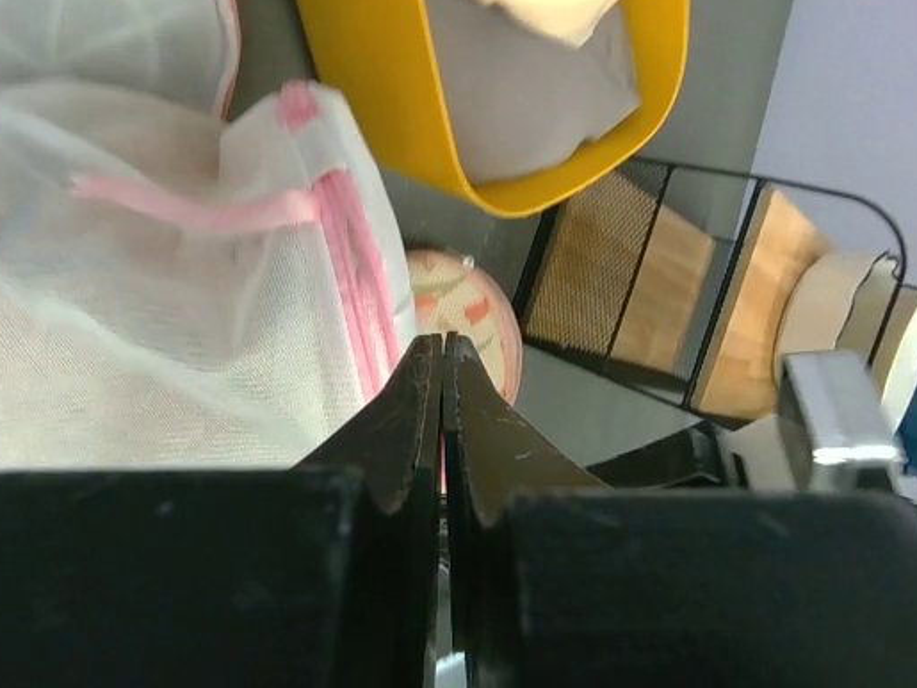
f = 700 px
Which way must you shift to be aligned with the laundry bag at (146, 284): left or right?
left
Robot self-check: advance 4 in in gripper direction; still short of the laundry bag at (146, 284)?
no
